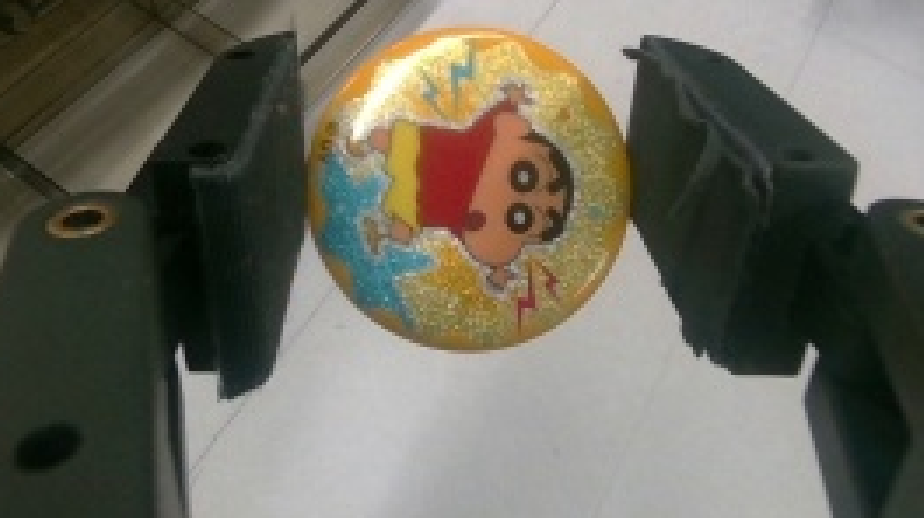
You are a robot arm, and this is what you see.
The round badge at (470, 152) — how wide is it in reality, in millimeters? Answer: Roughly 40 millimeters.
